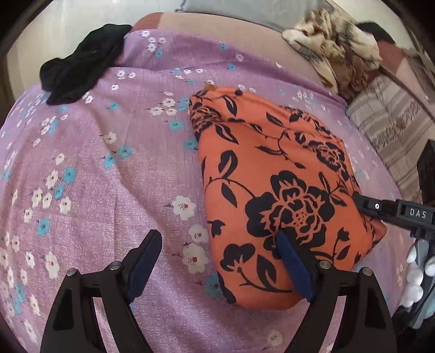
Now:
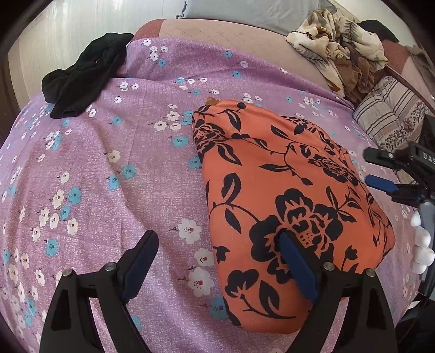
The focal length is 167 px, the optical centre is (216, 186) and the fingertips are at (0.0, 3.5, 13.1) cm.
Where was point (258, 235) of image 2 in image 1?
[254, 211]
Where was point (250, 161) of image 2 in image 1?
[246, 141]
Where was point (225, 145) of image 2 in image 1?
[222, 125]
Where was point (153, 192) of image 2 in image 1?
[149, 171]
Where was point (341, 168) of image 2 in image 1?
[335, 156]
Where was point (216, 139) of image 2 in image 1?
[213, 120]
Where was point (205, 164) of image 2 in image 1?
[202, 142]
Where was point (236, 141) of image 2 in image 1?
[232, 123]
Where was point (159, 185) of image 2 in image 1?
[154, 164]
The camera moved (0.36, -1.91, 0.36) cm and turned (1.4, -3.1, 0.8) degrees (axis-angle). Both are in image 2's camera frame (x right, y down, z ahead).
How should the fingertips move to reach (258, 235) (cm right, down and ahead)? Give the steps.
Same point in image 1: (254, 211)
Lens distortion: too large to triangulate
Depth by eye ≈ 10.9 cm
Right of the camera ≈ 2.9 cm
Down from the camera ≈ 3.4 cm
Offset = (right, down, depth) - fingertips = (2.9, 3.4, 10.9) - (0.0, 3.5, 13.1) = (2.9, -0.1, -2.2) cm
If I closed now, would that point be between the fingertips? maybe
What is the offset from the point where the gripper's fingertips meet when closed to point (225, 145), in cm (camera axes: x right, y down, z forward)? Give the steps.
Same point in image 1: (222, 125)
Lens distortion: too large to triangulate
Depth by eye ≈ 16.5 cm
Right of the camera = (x - centre x) · depth / focal length = (225 - 216) · 16.5 / 167 = 0.9 cm
Down from the camera = (y - centre y) · depth / focal length = (145 - 186) · 16.5 / 167 = -4.1 cm
Offset = (right, down, depth) - fingertips = (0.9, -4.1, 16.5) - (0.0, 3.5, 13.1) = (0.9, -7.6, 3.4) cm
If I closed now, would that point be between the fingertips? no
